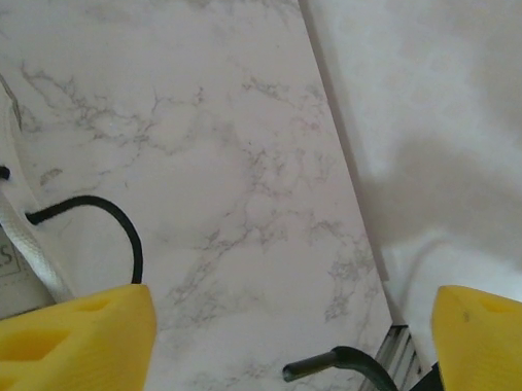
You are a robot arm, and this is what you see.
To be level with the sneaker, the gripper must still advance four centimetres.
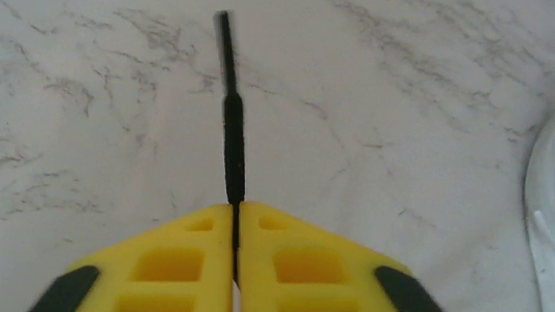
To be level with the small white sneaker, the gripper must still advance thirteen centimetres.
